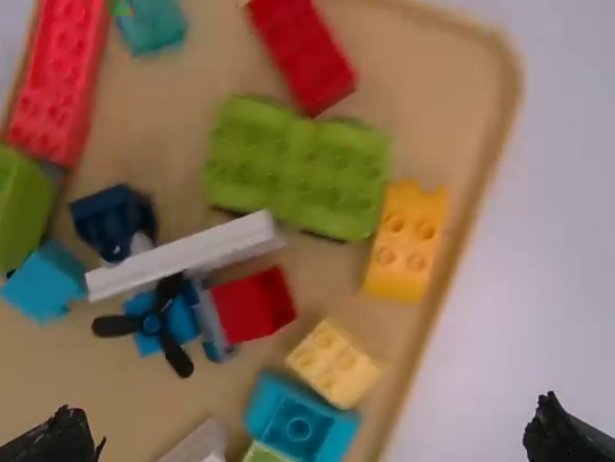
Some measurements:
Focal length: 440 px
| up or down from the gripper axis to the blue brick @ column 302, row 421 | down |
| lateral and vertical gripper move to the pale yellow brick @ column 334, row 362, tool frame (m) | 0.017 right, 0.076 down |
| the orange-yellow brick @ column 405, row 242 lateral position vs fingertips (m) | 0.054 right |
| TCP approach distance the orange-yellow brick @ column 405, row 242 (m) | 0.146 |
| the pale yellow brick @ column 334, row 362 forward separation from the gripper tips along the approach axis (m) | 0.124 |
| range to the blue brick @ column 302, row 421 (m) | 0.242 |
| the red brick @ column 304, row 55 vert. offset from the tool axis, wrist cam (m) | 0.074 up |
